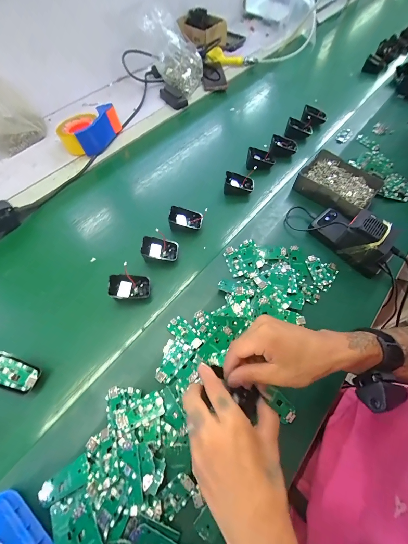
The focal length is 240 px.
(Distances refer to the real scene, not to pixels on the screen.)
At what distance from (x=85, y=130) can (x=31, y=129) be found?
17.0 centimetres

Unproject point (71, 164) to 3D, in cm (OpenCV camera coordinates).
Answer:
(-33.3, -27.0, 60.9)

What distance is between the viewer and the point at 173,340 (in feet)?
1.290

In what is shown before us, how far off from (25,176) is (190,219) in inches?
16.47

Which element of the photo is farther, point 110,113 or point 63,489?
point 110,113

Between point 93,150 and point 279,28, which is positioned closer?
point 93,150

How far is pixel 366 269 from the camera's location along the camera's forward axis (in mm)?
459

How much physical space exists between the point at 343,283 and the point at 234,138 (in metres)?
0.782

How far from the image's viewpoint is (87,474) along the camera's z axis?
1.009 feet

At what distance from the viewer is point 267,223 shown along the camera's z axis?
52.1 centimetres

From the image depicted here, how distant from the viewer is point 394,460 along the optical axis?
0.298 metres

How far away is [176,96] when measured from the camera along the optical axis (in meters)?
0.728

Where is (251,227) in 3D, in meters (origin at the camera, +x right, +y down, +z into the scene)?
(0.099, -0.093, 0.502)

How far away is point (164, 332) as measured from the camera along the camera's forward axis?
40.1 centimetres

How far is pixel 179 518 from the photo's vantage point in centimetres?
30.0

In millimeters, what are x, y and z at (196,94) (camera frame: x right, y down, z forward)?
(-22, -564, 768)

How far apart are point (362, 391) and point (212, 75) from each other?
1.102 meters

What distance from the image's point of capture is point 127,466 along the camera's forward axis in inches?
11.70

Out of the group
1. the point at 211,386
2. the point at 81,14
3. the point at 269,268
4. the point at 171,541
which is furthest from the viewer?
the point at 81,14

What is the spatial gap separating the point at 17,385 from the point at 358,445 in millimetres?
510

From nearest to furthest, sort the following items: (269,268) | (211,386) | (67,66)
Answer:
(211,386) → (269,268) → (67,66)

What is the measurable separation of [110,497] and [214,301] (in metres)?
0.289
